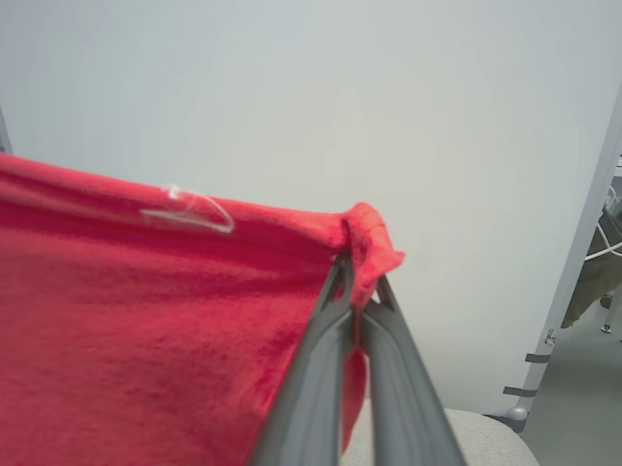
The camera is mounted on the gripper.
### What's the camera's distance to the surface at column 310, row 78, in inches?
approx. 20.0 in

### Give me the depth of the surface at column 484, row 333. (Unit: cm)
approx. 59.1 cm

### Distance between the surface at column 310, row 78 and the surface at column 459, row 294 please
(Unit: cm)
approx. 46.7 cm

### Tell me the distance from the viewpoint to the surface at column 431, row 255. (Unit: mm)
approx. 561 mm

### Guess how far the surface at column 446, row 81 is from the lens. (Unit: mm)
approx. 451 mm

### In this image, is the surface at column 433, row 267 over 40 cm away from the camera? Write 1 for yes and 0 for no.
1

